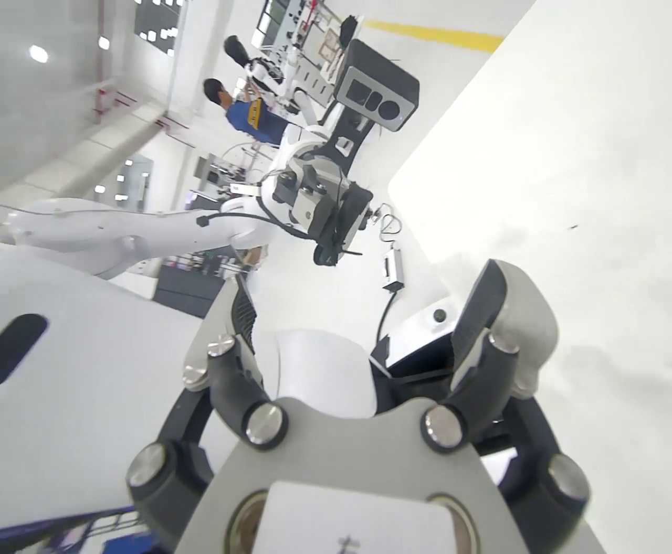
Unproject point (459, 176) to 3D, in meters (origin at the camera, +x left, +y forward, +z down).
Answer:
(-0.237, 0.536, -0.192)

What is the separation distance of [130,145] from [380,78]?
24.462 feet

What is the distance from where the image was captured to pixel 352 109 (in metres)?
0.200

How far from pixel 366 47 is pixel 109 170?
7.071 meters

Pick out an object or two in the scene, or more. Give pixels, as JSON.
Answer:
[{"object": "zip tie", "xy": [342, 253]}]

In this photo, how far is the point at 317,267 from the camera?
2.618 meters

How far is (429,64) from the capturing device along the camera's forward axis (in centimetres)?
209.8

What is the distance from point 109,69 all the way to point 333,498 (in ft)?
27.020

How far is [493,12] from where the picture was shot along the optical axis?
163.8 centimetres

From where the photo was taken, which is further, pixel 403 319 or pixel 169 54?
pixel 169 54

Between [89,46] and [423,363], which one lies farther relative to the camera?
[89,46]

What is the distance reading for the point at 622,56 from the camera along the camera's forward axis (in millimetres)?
354

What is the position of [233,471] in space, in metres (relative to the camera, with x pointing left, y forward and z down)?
(0.027, 0.052, 0.047)

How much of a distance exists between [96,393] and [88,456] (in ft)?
0.189

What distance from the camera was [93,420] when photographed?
23.8 cm

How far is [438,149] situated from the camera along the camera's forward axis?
2.027ft

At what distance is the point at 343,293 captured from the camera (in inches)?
80.05

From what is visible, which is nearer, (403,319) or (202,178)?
(403,319)
